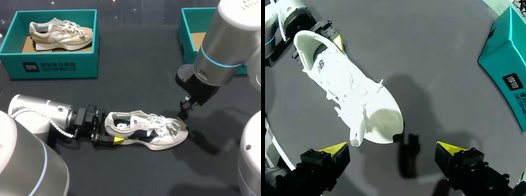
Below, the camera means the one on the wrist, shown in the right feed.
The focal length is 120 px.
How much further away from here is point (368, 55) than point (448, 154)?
194 mm
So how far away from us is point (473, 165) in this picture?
60 mm
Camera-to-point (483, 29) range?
305 mm
